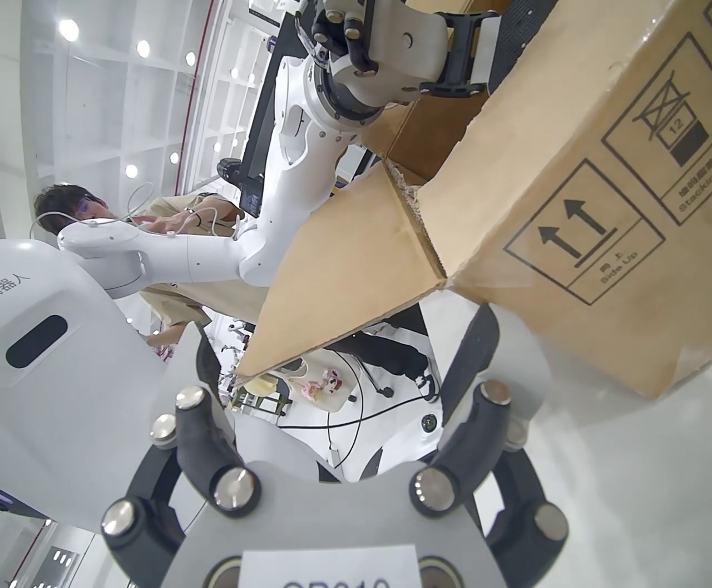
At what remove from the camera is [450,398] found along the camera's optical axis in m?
0.092

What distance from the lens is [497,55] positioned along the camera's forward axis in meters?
0.149

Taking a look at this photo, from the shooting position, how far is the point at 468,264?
0.333 feet

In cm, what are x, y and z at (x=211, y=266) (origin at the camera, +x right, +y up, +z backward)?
(-25.3, 6.1, -51.8)

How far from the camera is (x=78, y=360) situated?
0.959 ft

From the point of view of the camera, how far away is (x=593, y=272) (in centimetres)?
10.0

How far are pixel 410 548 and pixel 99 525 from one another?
0.426m

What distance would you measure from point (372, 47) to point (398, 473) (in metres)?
0.212

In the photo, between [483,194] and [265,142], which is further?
[265,142]

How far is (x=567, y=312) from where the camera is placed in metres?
0.112

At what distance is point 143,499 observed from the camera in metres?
0.064

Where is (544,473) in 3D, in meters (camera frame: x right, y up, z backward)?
(0.144, -0.123, -0.183)

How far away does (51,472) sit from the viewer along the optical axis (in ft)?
0.807

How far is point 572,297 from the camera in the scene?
0.108m

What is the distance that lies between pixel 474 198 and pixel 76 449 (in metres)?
0.414

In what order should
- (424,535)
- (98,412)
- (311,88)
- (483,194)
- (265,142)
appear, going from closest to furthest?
(424,535), (483,194), (311,88), (98,412), (265,142)

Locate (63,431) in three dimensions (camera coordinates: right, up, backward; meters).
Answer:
(-0.282, -0.132, -0.261)

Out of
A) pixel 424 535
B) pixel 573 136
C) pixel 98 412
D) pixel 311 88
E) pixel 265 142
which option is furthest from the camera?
pixel 265 142

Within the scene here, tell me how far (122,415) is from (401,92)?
0.437m

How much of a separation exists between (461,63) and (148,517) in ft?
0.858

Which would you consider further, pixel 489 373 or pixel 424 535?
pixel 489 373

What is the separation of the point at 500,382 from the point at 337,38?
0.206 m

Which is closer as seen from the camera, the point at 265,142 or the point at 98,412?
the point at 98,412
